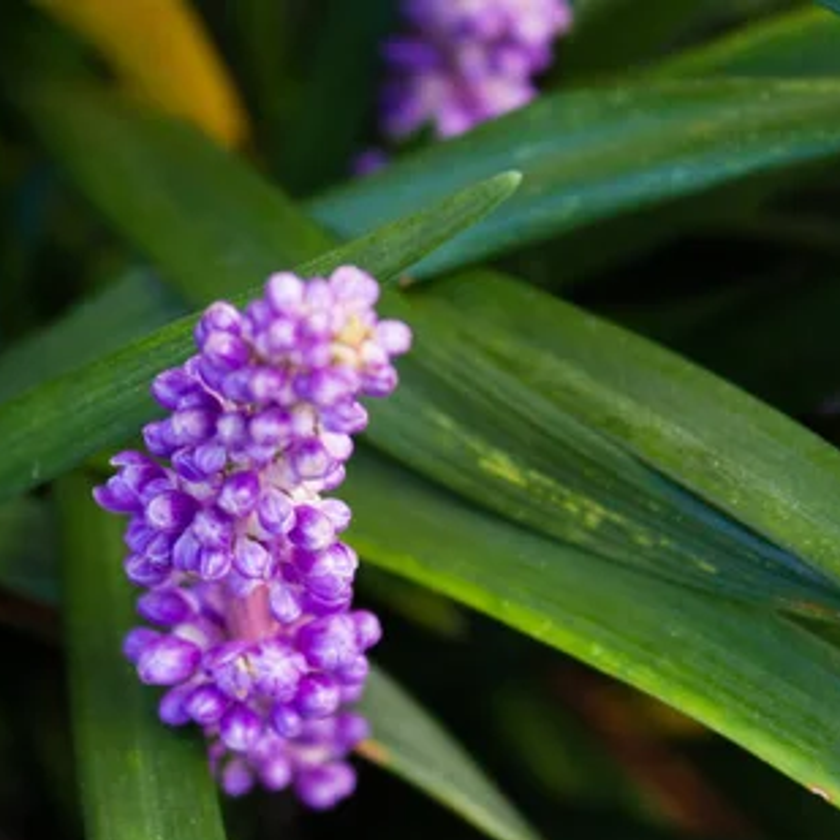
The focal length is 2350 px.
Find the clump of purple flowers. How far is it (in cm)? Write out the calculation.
Position in the image: (259, 534)
Opposite edges: (237, 795), (281, 273)
Apparent span = √((281 - 237)² + (795 - 273)²) = 524 px
Real span ≈ 5.5 cm
Depth = focal length · real span / apparent span = 2350 · 5.5 / 524 = 24.7 cm
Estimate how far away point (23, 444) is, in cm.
27.6
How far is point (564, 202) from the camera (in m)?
0.304
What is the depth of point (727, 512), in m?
0.274
